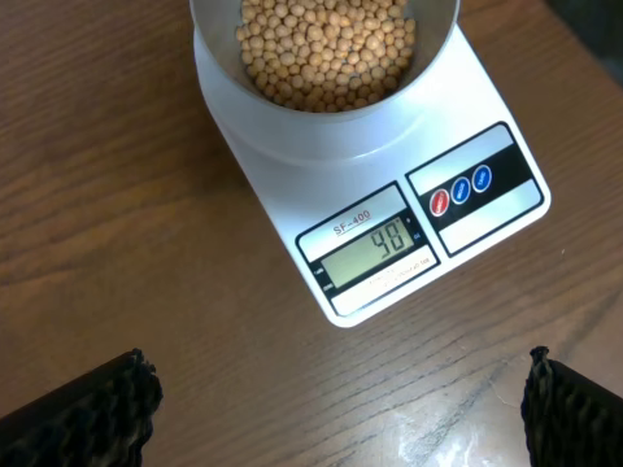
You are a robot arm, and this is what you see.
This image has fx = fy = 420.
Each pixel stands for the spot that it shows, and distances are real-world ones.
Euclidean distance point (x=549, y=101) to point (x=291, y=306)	20.9 centimetres.
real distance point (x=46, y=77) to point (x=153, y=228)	12.1 centimetres.
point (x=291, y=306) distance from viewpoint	26.1 centimetres.
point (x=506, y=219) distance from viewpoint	24.0 centimetres.
